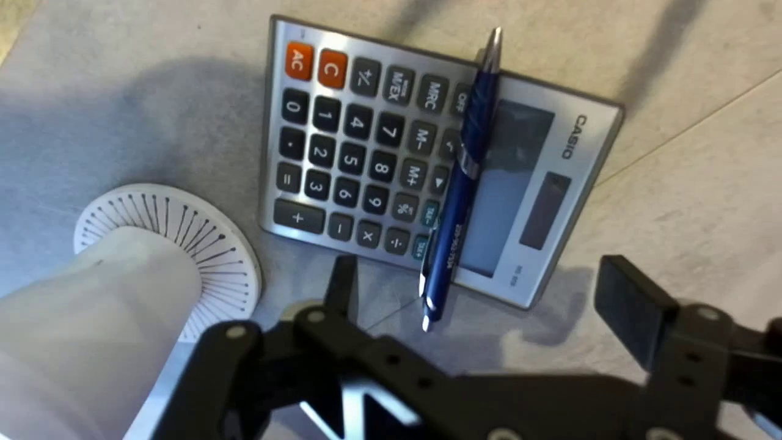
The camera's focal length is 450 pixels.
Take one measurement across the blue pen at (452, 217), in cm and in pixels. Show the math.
Real span ≈ 13.5 cm
Opposite edges: (422, 327), (500, 42)
Span in the image = √((500 − 422)² + (327 − 42)²) = 295 px
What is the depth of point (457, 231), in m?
0.195
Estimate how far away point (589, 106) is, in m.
0.167
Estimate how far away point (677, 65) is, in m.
0.179
